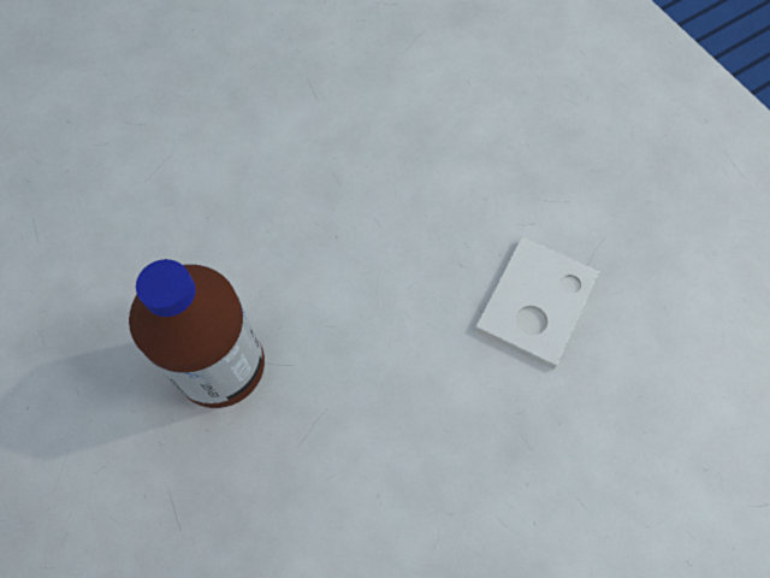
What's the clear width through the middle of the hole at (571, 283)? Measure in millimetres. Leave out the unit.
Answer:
16
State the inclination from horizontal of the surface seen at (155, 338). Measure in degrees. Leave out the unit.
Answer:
54
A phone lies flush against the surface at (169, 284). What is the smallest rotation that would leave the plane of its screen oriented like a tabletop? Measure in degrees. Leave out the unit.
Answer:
0
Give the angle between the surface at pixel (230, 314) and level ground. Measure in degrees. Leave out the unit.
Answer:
55
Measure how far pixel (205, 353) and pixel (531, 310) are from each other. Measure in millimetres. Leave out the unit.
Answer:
252
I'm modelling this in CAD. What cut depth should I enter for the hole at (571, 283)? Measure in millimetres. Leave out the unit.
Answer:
4
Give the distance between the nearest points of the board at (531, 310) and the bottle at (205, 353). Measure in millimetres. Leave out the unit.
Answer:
160
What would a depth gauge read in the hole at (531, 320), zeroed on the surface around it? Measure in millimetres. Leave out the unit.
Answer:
6
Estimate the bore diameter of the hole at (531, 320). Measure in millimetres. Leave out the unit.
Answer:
24
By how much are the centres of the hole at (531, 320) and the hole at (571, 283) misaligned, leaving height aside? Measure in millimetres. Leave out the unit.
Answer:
45
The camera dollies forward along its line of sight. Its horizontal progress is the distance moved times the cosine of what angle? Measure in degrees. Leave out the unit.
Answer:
66
